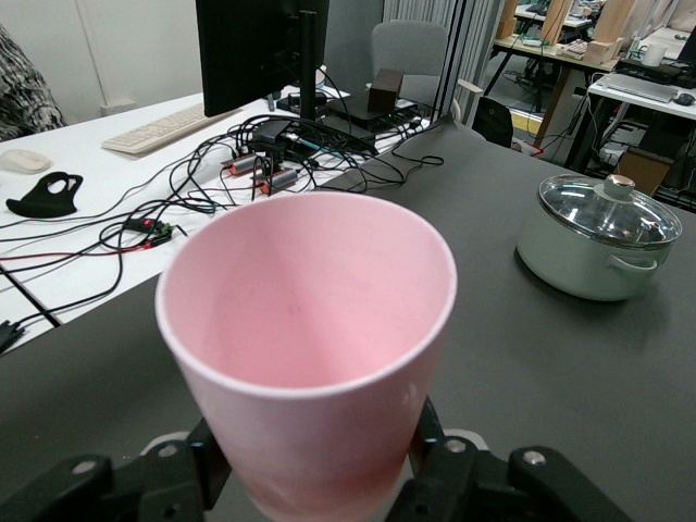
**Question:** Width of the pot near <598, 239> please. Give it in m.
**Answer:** 0.214 m.

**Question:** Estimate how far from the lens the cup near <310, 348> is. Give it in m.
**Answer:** 0.160 m.

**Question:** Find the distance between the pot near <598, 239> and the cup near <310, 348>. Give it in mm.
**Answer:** 647 mm.

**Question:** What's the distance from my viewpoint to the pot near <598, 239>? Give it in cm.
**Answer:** 65.9 cm.

